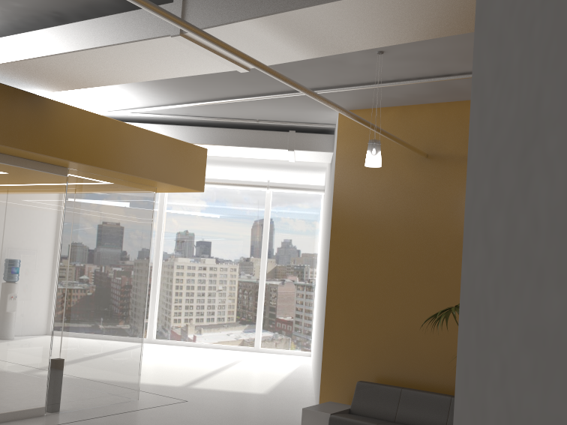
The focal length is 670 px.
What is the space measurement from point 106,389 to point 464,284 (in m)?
8.89

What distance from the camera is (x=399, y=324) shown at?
29.1 feet

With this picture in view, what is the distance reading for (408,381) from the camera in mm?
8708

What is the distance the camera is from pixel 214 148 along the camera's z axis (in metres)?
11.2

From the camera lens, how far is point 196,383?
39.1 ft

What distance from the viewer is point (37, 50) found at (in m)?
6.59

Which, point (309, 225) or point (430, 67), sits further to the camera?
point (309, 225)

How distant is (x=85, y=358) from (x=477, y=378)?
28.3ft

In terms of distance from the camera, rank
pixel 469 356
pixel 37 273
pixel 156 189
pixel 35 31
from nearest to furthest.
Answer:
pixel 469 356 < pixel 35 31 < pixel 37 273 < pixel 156 189

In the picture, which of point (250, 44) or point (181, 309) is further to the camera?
point (181, 309)

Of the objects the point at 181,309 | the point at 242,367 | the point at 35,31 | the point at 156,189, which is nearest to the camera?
the point at 35,31

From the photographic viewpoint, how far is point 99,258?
30.6 ft

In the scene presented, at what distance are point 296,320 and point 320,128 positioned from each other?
7760 mm

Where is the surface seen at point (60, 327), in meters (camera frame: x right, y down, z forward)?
(-2.98, 1.53, 8.76)

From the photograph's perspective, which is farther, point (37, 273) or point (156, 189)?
point (156, 189)

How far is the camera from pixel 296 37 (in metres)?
5.56

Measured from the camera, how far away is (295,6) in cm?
500

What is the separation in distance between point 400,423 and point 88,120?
548 centimetres

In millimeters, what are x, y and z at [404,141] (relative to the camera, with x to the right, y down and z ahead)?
(1487, -875, 8260)

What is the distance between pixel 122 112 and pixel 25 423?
16.1 ft

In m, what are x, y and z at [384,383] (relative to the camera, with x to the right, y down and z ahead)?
(1.34, 2.28, 8.87)

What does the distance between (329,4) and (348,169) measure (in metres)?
4.78

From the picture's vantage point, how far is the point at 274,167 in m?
15.2
